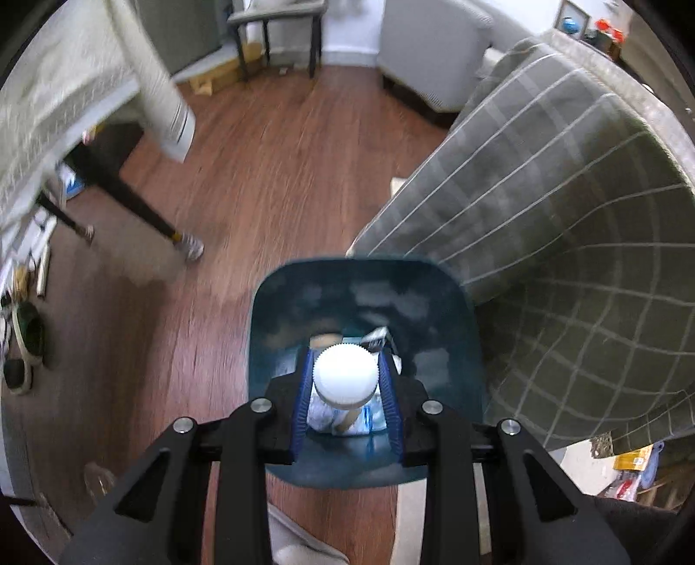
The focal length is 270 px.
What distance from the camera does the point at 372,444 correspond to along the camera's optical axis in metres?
0.424

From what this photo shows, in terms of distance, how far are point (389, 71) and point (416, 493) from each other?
1.400 metres

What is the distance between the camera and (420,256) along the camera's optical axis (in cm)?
31.0

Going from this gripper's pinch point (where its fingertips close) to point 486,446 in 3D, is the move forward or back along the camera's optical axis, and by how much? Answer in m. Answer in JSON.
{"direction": "back", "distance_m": 0.069}

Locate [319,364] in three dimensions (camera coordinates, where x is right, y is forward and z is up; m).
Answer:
(-0.012, 0.117, -0.035)

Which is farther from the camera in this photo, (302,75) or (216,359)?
(302,75)

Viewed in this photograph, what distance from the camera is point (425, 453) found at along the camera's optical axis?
62 millimetres

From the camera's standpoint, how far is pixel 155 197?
2.214ft

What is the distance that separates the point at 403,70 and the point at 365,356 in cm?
113.9

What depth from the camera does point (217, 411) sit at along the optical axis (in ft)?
1.479

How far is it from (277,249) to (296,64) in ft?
4.428

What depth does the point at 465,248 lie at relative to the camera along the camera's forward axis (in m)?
0.249

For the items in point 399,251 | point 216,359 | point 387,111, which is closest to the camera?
point 399,251

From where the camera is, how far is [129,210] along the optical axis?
0.365m

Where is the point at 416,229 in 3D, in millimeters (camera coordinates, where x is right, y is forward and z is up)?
(79, 285, 65)

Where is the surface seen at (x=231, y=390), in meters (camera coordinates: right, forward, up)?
(-0.227, 0.473, -0.205)

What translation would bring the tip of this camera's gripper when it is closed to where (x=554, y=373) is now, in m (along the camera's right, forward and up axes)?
(0.164, 0.023, -0.033)

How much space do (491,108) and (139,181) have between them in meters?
1.073

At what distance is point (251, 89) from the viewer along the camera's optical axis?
0.993 m

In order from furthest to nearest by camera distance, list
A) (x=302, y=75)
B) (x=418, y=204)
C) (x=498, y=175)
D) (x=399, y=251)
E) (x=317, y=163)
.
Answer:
(x=302, y=75), (x=317, y=163), (x=399, y=251), (x=418, y=204), (x=498, y=175)

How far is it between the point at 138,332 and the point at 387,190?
759 mm

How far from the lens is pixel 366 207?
0.675 meters

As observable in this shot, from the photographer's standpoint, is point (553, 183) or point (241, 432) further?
point (553, 183)

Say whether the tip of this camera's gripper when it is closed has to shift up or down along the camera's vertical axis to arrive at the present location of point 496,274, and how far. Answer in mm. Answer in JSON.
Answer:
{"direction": "up", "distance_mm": 47}

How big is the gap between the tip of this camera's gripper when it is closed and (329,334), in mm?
373

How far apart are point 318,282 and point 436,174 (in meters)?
0.179

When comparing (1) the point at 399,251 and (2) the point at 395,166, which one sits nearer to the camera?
(1) the point at 399,251
